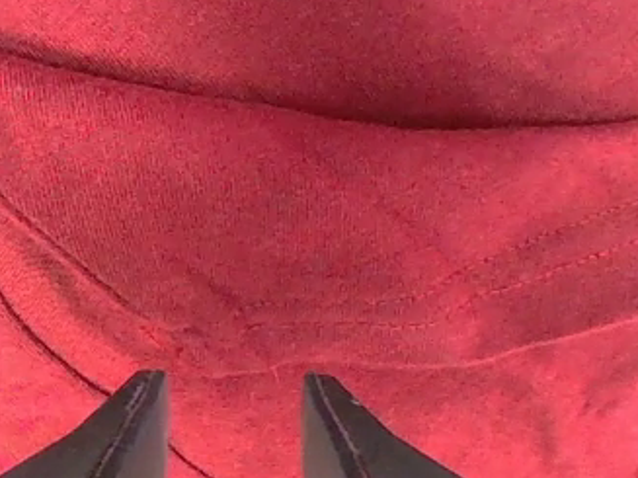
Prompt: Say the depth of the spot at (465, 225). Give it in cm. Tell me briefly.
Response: Maybe 15.4 cm.

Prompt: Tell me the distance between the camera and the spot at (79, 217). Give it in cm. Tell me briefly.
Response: About 13.6 cm.

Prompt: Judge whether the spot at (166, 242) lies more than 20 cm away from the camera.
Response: nope

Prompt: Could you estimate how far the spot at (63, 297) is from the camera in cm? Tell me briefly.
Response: Maybe 14.6 cm.

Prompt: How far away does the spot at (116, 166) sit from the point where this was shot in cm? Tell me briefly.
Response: 13.1 cm.

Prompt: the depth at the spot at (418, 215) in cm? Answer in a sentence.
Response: It's about 15.1 cm away.

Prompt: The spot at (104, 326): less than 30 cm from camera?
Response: yep

